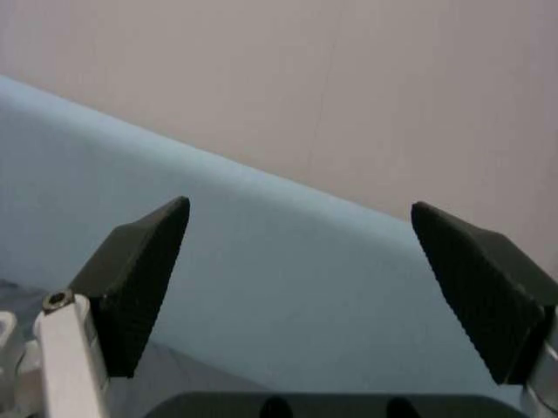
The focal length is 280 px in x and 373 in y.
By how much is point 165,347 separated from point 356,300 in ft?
1.52

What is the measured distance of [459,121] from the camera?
71.1 centimetres

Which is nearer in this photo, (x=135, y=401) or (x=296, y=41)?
(x=135, y=401)

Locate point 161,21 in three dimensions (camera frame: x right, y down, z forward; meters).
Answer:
(-0.294, -0.371, 0.727)

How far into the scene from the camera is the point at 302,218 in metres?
0.66

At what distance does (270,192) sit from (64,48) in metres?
0.64

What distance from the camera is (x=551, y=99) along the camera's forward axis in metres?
0.68

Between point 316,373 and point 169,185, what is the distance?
49.9cm

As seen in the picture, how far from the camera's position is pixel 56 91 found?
2.568 feet

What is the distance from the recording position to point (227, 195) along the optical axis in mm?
665

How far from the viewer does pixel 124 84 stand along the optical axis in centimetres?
76.6

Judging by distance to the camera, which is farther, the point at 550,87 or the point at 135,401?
the point at 550,87

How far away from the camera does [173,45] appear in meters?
0.74

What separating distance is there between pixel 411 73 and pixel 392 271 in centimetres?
37.1

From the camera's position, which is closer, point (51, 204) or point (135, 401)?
point (135, 401)

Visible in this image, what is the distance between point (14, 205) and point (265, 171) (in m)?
0.64

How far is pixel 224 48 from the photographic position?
2.386 feet

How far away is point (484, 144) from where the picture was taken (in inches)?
28.22

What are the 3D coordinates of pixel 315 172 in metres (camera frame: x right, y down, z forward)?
(0.109, -0.080, 0.774)

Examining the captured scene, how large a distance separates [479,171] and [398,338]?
15.56 inches

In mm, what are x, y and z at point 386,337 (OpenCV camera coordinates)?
(266, 225, 673)
